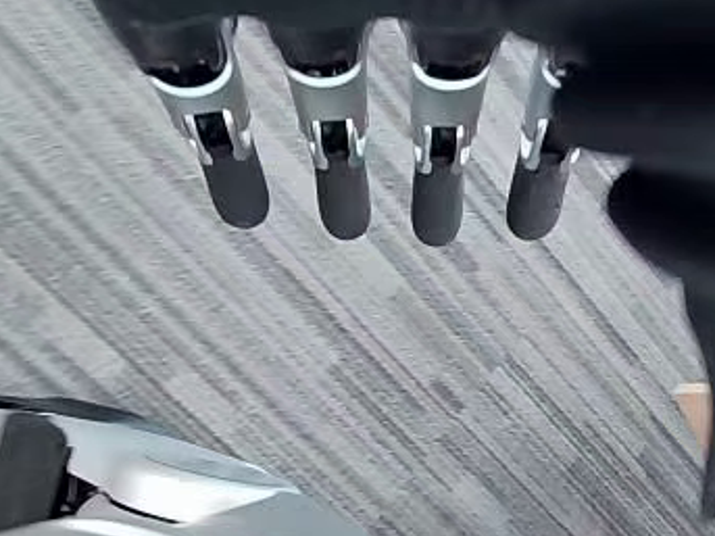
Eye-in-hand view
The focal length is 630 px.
Relative to the camera, the surface at (615, 528) sits at a depth of 704 mm.
The segment joining the surface at (305, 368) and the surface at (67, 430) has a length of 293 mm.
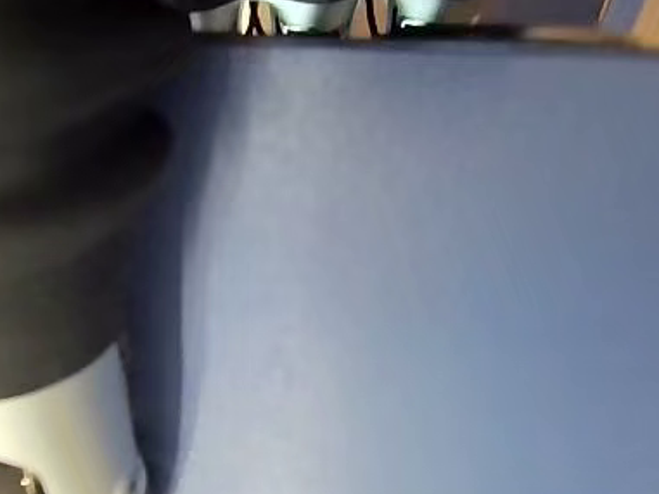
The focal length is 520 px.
Relative to the camera, the surface at (492, 92) sits at a depth of 95 mm.
The segment joining the surface at (31, 468) and the surface at (457, 56) has a length of 93 mm.
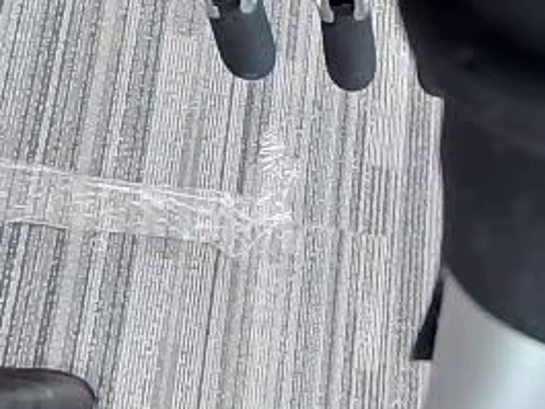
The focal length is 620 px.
Relative to the camera, the surface at (101, 338) sits at a depth of 584 mm.
The segment joining the surface at (369, 373) and the surface at (19, 364) has a length of 299 mm.
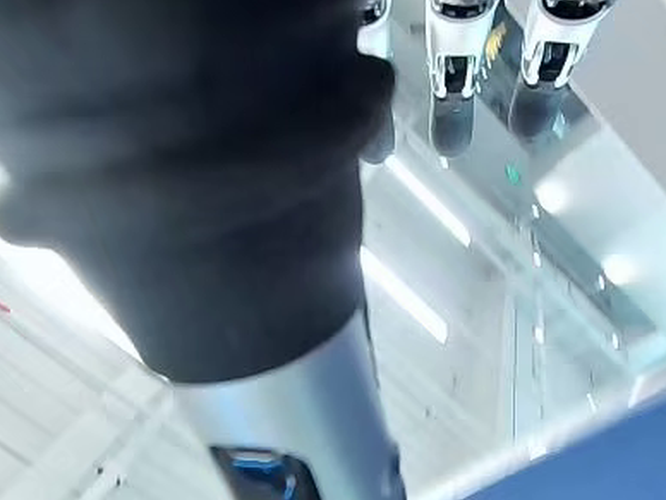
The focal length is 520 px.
Relative to the camera, the surface at (345, 358) sits at a depth of 65 mm.
The segment joining the surface at (562, 18) and the surface at (368, 36) has a length of 58 mm.
